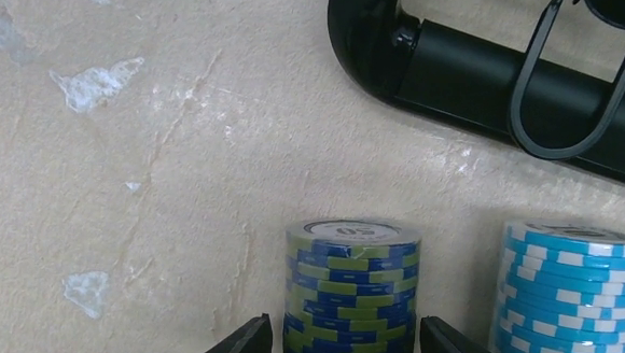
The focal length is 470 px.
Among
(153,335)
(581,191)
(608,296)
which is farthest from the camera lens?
(153,335)

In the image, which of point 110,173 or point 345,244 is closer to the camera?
point 345,244

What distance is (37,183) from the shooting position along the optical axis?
16.7cm

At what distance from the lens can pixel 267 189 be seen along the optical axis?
0.158 metres

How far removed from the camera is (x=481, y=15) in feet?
0.477

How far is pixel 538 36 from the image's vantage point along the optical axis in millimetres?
118

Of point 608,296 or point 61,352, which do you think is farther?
point 61,352

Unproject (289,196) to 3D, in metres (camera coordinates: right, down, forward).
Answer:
(-0.007, 0.007, 0.158)

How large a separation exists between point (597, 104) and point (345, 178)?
77 millimetres

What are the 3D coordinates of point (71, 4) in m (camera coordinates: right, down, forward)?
(-0.077, -0.055, 0.160)

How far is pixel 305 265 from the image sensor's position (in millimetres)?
123

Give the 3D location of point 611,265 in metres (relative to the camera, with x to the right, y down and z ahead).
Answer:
(0.076, 0.022, 0.110)

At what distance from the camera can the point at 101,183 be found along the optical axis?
164 mm

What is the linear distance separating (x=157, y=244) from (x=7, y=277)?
5.6 cm

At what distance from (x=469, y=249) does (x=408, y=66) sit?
0.065 m

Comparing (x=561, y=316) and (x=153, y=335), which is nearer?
(x=561, y=316)

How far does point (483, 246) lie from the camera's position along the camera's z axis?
0.499 ft

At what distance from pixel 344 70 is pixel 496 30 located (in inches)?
1.94

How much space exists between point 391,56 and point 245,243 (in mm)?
78

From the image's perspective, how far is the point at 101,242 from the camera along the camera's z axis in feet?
0.545

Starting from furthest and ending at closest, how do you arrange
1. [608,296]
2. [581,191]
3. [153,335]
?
[153,335] → [581,191] → [608,296]

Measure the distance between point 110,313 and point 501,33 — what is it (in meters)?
0.162

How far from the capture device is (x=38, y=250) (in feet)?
0.553
